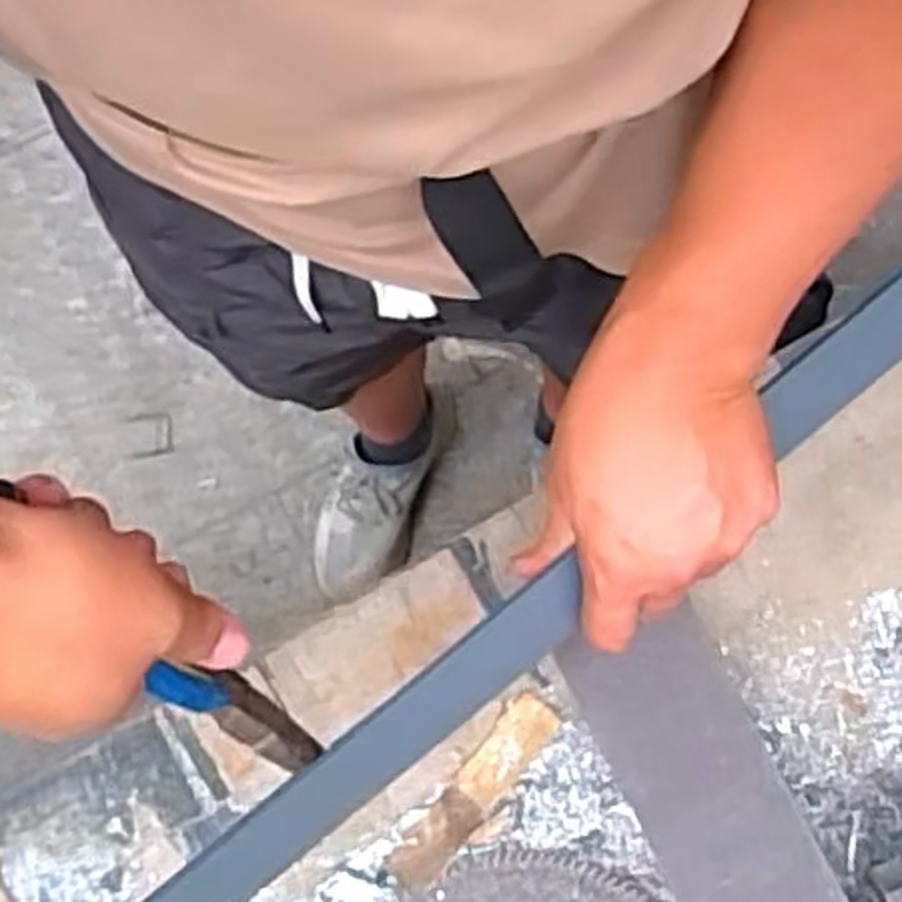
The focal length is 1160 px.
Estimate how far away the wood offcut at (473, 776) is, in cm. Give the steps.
Endpoints: (548, 697), (395, 887)
Physical span ≈ 14.8 cm
Span in pixels = √((548 - 395)² + (887 - 697)²) = 244 px
Depth = focal length · physical span / span in pixels = 1160 · 14.8 / 244 = 70.4 cm
